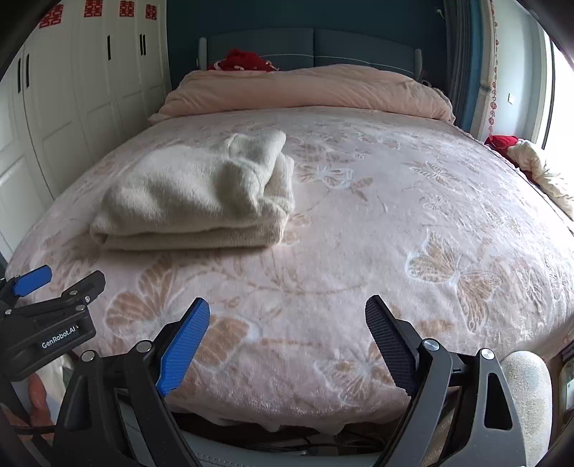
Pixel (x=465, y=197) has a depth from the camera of 315 millimetres.
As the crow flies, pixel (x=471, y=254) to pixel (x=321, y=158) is 312 millimetres.
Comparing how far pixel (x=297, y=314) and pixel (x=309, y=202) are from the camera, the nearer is pixel (x=297, y=314).
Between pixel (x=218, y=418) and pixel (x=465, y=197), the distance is 488 millimetres.
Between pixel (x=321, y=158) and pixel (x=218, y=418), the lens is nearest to pixel (x=218, y=418).
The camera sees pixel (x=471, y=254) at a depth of 213 millimetres.
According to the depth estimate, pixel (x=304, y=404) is 124 millimetres from the camera.
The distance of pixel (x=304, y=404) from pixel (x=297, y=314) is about 73 millimetres.
